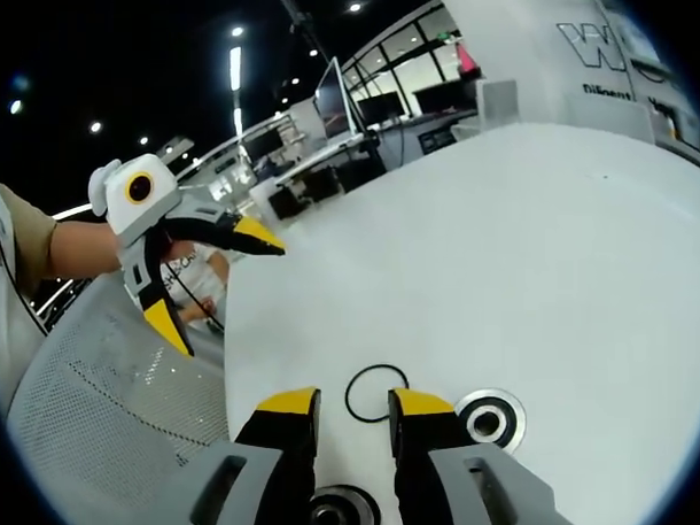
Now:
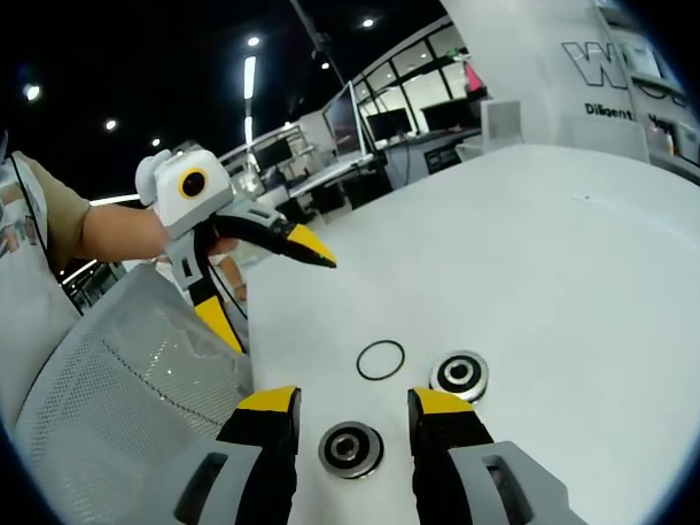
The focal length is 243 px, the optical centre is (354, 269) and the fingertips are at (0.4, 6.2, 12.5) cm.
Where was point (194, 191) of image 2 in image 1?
[141, 195]
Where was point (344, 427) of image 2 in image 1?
[327, 494]
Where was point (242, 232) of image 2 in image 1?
[192, 233]
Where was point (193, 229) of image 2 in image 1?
[144, 234]
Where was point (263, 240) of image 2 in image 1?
[212, 237]
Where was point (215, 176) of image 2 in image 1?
[160, 178]
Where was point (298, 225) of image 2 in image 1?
[248, 215]
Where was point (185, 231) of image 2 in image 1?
[136, 238]
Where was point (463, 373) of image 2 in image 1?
[493, 426]
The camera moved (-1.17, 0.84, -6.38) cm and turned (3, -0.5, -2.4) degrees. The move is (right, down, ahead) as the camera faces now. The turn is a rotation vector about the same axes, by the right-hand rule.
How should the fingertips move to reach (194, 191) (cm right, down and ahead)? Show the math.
Same point in image 1: (141, 195)
Lens distortion: too large to triangulate
Depth ≈ 17.0 cm
Right of the camera ≈ -14.0 cm
Down from the camera ≈ -6.8 cm
Offset = (right, down, depth) - fingertips = (-14.0, -6.8, 17.0) - (0.4, 6.2, 12.5) = (-14.4, -13.0, 4.5) cm
Would the fingertips close on that exact spot? no
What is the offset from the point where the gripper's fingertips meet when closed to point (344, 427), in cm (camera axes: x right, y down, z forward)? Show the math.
Same point in image 1: (327, 494)
Lens distortion: too large to triangulate
Depth ≈ 14.0 cm
Right of the camera ≈ -0.7 cm
Down from the camera ≈ 10.7 cm
Offset = (right, down, depth) - fingertips = (-0.7, 10.7, 14.0) - (0.4, 6.2, 12.5) = (-1.1, 4.5, 1.5) cm
Would the fingertips close on that exact spot? no
